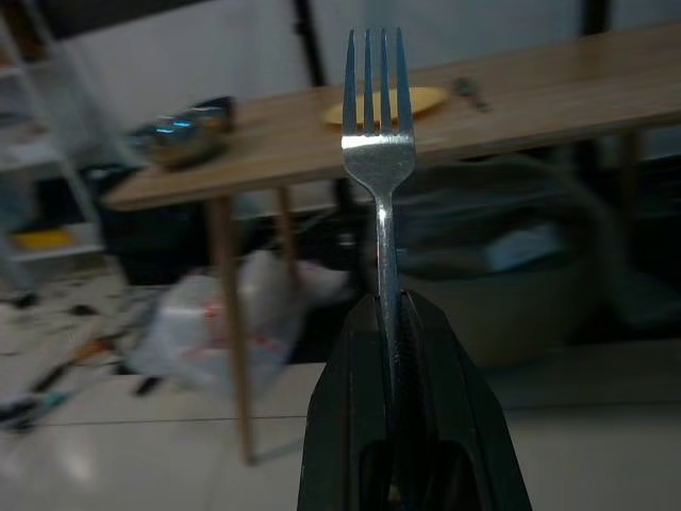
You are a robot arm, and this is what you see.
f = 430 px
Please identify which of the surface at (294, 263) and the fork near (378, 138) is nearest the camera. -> the fork near (378, 138)
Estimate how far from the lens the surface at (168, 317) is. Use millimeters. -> ~1149 millimeters
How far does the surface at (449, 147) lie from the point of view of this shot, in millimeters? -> ~514 millimeters
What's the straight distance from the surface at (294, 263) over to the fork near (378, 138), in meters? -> ~1.105 meters
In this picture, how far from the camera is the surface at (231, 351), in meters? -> ~0.827 meters
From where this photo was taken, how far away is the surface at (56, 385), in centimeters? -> ~130.3 centimeters
